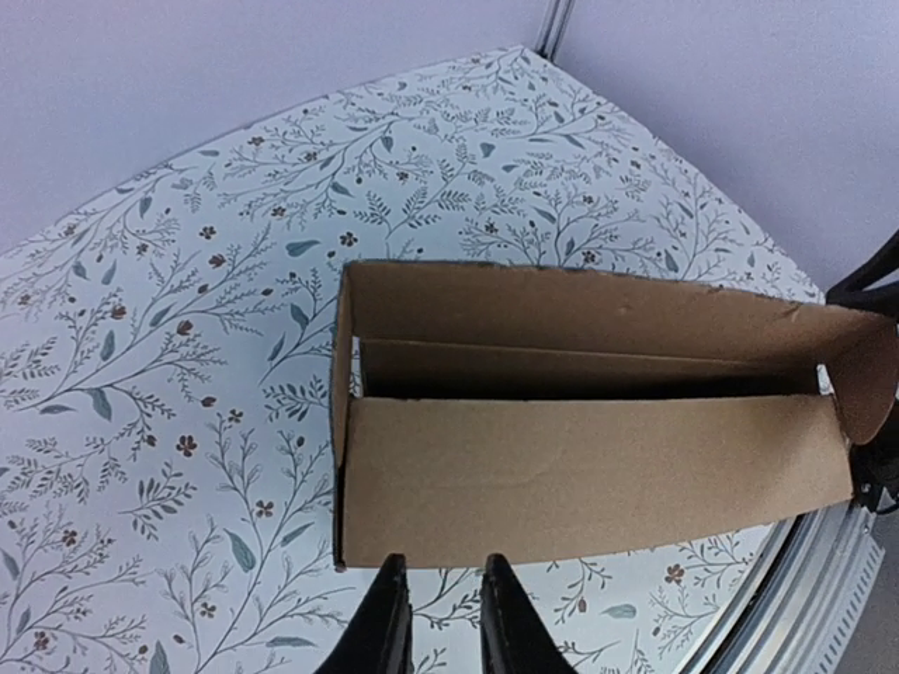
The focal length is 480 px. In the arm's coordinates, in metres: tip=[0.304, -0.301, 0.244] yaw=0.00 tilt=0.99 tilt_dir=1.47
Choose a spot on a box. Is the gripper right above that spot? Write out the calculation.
Box: pixel (544, 414)
Where the gripper would land: (390, 587)
Offset right in the picture ≈ 0.045 m
Offset up in the picture ≈ 0.061 m
Picture right, in the arm's axes = (cos(yaw), sin(yaw)) = (cos(0.00), sin(0.00)) = (1.000, 0.000)
Picture up, in the arm's axes = (-sin(yaw), cos(yaw)) = (0.000, 1.000)
Move = offset right × picture right + offset up × picture up = 0.045 × (1.000, 0.000) + 0.061 × (0.000, 1.000) = (0.045, 0.061) m
New position = tip + move = (0.304, -0.301) + (0.045, 0.061) = (0.349, -0.240) m
Distance to move = √(0.045² + 0.061²) = 0.076 m
Lined up (within 0.02 m)? 0.076 ≥ 0.02, so no
